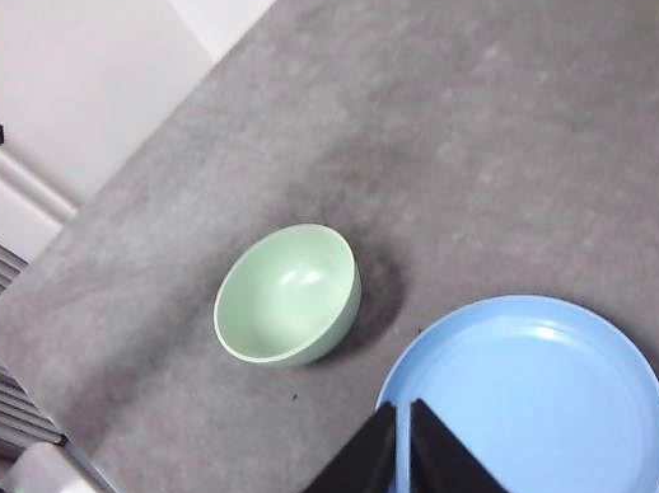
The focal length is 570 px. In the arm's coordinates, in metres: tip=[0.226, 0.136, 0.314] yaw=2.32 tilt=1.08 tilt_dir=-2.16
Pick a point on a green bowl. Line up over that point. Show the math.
Green bowl: at (286, 303)
Spot straight below the gripper: below the image
Gap right in the image ≈ -0.226 m
Gap up in the image ≈ 0.269 m
Image right, in the arm's axes = (cos(yaw), sin(yaw)) = (cos(2.32), sin(2.32)) = (-0.681, 0.732)
Image up, in the arm's axes = (-sin(yaw), cos(yaw)) = (-0.732, -0.681)
Move = gap right × image right + gap up × image up = -0.226 × (-0.681, 0.732) + 0.269 × (-0.732, -0.681) = (-0.043, -0.349) m
Target = tip + move = (0.226, 0.136) + (-0.043, -0.349) = (0.183, -0.213) m
Length of the move = √((-0.043)² + (-0.349)²) = 0.352 m
Lined up already (within 0.02 m)? 0.352 ≥ 0.02, so no
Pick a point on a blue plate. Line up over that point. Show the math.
Blue plate: at (547, 393)
Spot straight below the gripper: below the image
Gap right in the image ≈ -0.002 m
Gap up in the image ≈ 0.139 m
Image right, in the arm's axes = (cos(yaw), sin(yaw)) = (cos(2.32), sin(2.32)) = (-0.681, 0.732)
Image up, in the arm's axes = (-sin(yaw), cos(yaw)) = (-0.732, -0.681)
Move = gap right × image right + gap up × image up = -0.002 × (-0.681, 0.732) + 0.139 × (-0.732, -0.681) = (-0.100, -0.096) m
Target = tip + move = (0.226, 0.136) + (-0.100, -0.096) = (0.126, 0.040) m
Length of the move = √((-0.100)² + (-0.096)²) = 0.139 m
Lined up already (within 0.02 m)? 0.139 ≥ 0.02, so no
